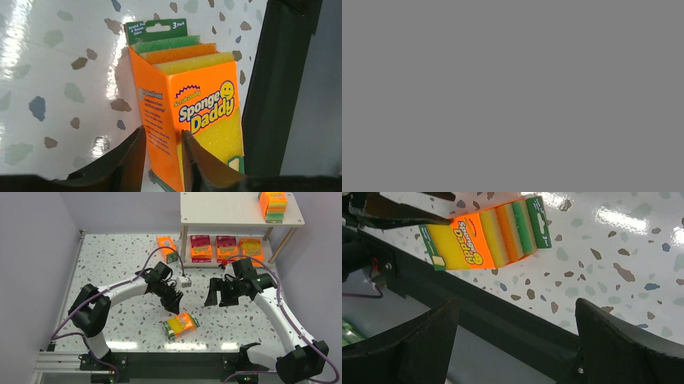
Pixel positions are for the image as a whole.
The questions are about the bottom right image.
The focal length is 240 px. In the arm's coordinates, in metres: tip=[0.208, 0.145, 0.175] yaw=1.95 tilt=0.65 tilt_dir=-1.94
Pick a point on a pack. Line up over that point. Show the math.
Pack: pixel (480, 240)
Spot straight below the gripper: (586, 232)
Error right in the picture ≈ -0.106 m
Error up in the picture ≈ -0.007 m
Picture right, in the arm's axes = (cos(yaw), sin(yaw)) = (cos(1.95), sin(1.95)) = (-0.370, 0.929)
Picture up, in the arm's axes = (-sin(yaw), cos(yaw)) = (-0.929, -0.370)
Move = error right × picture right + error up × picture up = -0.106 × (-0.370, 0.929) + (-0.007) × (-0.929, -0.370) = (0.046, -0.096) m
New position = tip + move = (0.208, 0.145) + (0.046, -0.096) = (0.254, 0.049) m
Length of the move = √(0.046² + (-0.096)²) = 0.106 m
Lined up before moving (within 0.02 m)? 0.106 ≥ 0.02, so no
